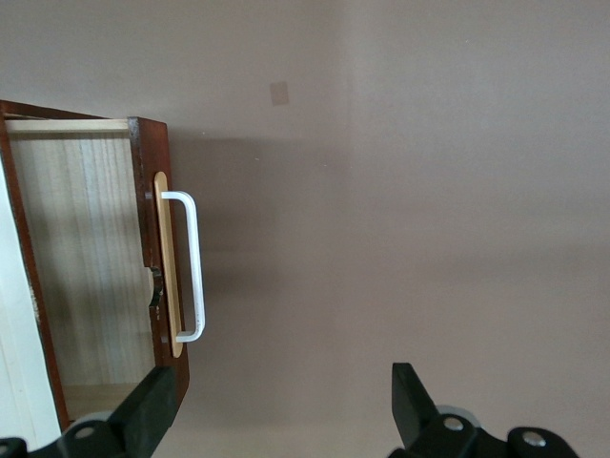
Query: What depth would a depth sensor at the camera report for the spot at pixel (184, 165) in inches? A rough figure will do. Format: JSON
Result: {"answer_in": 21}
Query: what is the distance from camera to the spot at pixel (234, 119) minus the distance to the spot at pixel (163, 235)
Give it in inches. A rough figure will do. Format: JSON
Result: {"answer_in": 5}
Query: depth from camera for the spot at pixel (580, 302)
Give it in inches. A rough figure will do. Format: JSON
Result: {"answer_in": 23}
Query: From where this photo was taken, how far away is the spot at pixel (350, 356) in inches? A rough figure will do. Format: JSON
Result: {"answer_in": 24}
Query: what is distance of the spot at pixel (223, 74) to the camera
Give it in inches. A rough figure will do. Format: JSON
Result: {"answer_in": 20}
